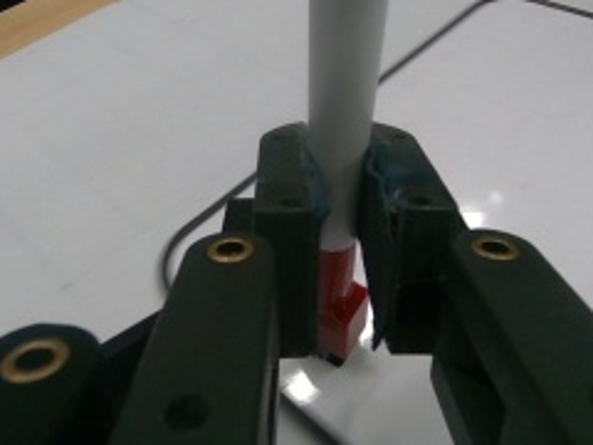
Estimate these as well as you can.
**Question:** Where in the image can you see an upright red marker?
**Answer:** (344, 58)

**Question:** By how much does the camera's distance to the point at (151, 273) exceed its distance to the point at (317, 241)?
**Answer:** 8.6 centimeters

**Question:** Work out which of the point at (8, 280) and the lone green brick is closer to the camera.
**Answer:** This photo doesn't show any lone green brick.

